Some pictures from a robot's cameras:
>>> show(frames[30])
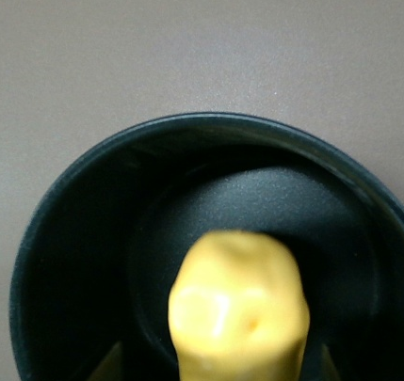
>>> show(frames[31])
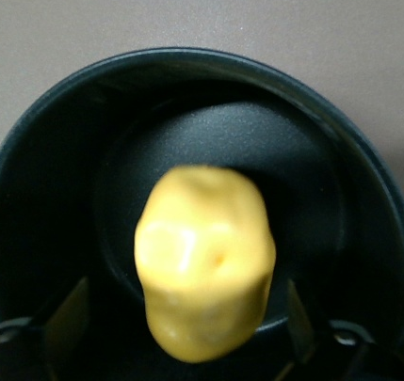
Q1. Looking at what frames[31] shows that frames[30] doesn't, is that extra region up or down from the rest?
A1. down

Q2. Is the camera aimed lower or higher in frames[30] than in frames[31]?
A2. higher

